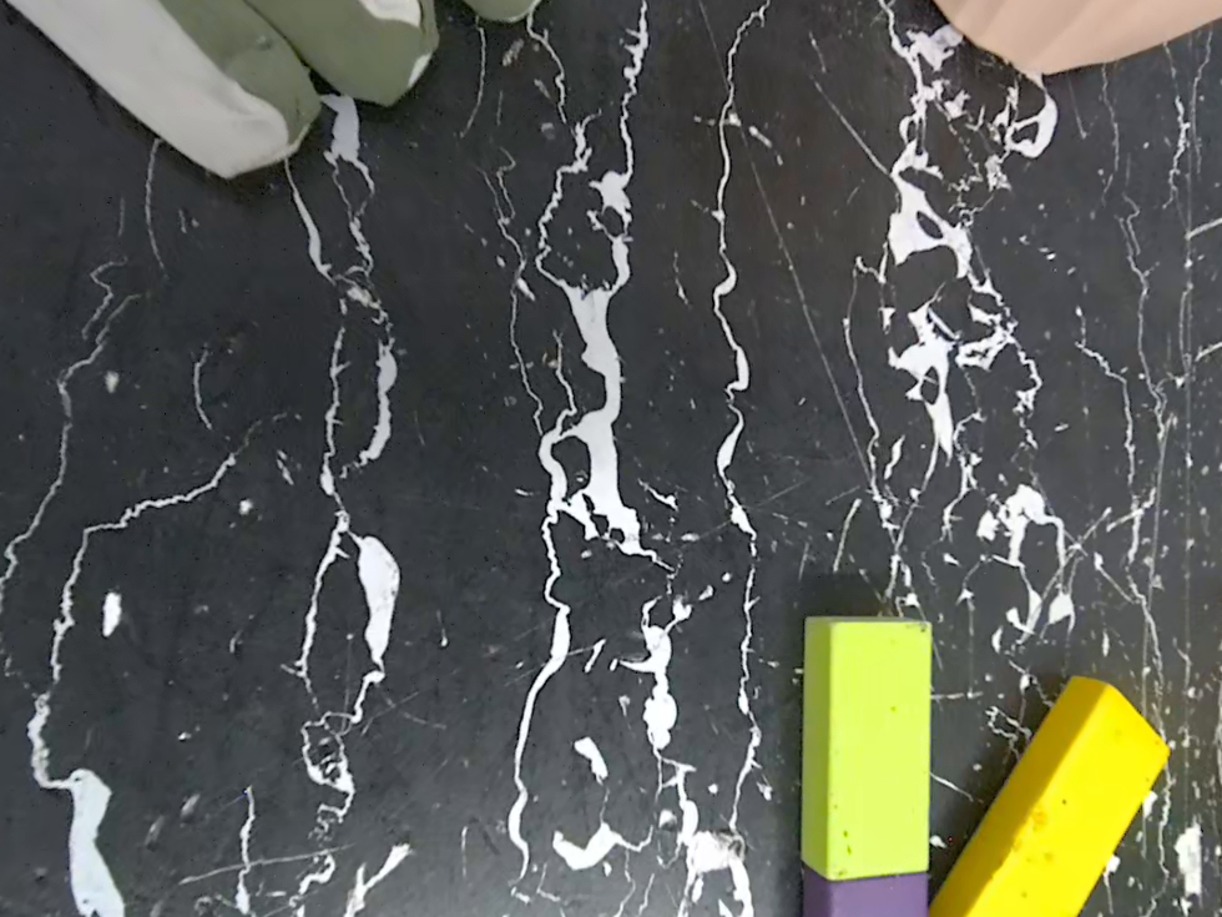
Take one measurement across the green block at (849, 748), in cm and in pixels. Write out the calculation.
Physical size ≈ 3.3 cm
Opposite edges: (803, 747), (929, 750)
Apparent size = √((929 - 803)² + (750 - 747)²) = 126 px
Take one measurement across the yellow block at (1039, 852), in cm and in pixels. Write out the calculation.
Physical size ≈ 3.5 cm
Opposite edges: (984, 819), (1095, 886)
Apparent size = √((1095 - 984)² + (886 - 819)²) = 130 px
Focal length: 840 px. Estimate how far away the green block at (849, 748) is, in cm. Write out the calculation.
Distance from the camera = focal length · physical size / apparent size = 840 · 3.3 / 126 = 22.0 cm
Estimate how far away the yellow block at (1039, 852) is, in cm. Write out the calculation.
Distance from the camera = focal length · physical size / apparent size = 840 · 3.5 / 130 = 22.6 cm
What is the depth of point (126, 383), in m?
0.180
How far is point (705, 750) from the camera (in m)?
0.216
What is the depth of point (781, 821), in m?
0.222
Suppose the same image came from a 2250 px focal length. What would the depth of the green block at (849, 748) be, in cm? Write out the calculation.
Distance from the camera = focal length · physical size / apparent size = 2250 · 3.3 / 126 = 58.9 cm
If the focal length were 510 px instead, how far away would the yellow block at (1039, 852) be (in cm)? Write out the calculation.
Distance from the camera = focal length · physical size / apparent size = 510 · 3.5 / 130 = 13.7 cm
